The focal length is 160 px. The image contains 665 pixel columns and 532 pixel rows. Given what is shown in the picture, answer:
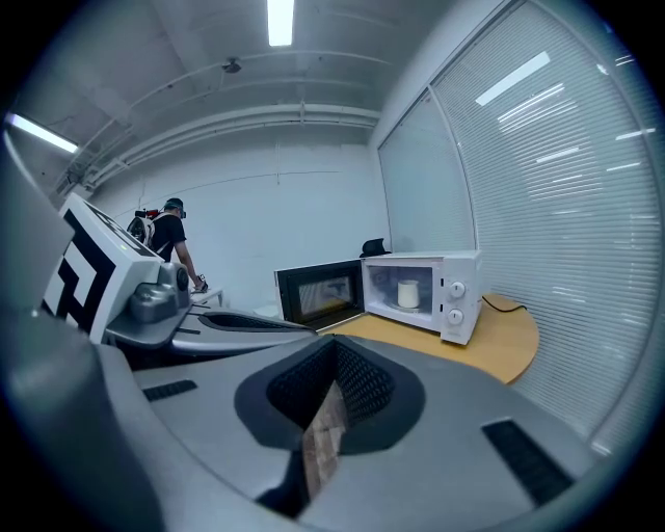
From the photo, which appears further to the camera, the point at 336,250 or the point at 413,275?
the point at 336,250

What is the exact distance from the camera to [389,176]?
5.916ft

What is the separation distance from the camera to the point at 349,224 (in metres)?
2.152

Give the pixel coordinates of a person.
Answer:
[171,243]

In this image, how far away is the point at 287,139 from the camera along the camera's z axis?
6.522ft

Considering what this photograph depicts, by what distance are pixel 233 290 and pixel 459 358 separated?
7.609ft

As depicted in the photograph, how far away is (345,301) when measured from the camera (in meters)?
0.658

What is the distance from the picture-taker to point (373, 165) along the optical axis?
2103 millimetres

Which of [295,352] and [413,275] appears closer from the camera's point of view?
[295,352]

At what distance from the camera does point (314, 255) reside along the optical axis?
6.807ft

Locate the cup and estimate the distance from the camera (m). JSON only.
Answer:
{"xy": [407, 294], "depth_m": 0.563}

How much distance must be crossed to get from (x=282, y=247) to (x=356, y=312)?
1.592m

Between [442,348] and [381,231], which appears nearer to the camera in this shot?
[442,348]

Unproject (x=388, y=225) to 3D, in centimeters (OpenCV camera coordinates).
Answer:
(70.4, -47.4, 198.2)

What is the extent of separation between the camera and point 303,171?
2.050 meters

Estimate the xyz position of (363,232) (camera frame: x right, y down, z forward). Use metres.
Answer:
(0.404, -0.423, 2.185)

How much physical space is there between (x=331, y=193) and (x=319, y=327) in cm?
196.4

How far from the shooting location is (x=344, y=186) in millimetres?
2144

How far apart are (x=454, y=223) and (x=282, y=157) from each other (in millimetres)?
2306
